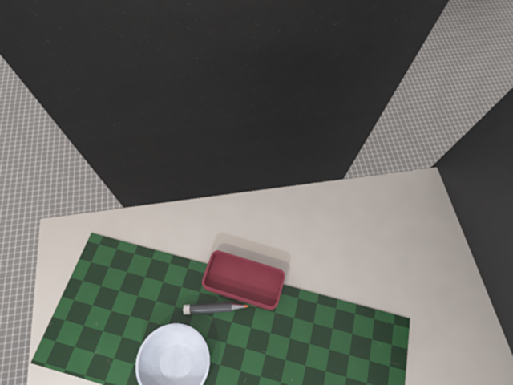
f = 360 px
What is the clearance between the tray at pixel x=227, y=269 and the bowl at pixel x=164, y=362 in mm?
roughly 74mm
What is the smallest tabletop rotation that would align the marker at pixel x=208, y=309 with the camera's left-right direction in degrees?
roughly 3 degrees
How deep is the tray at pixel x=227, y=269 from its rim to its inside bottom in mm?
roughly 20mm
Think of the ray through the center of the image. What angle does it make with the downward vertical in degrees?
roughly 24 degrees
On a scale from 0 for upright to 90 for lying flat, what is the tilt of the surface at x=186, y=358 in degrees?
roughly 90 degrees
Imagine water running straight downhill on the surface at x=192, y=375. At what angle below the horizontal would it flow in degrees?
roughly 37 degrees
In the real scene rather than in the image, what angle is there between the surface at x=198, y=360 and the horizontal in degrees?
roughly 39 degrees
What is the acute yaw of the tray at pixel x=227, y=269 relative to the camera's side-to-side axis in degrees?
roughly 17 degrees
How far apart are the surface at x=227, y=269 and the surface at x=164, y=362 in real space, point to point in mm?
roughly 198mm
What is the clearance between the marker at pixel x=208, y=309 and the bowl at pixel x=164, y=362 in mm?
roughly 27mm
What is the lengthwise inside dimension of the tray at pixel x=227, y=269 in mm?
roughly 141mm
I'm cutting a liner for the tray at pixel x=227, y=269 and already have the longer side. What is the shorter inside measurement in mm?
roughly 68mm
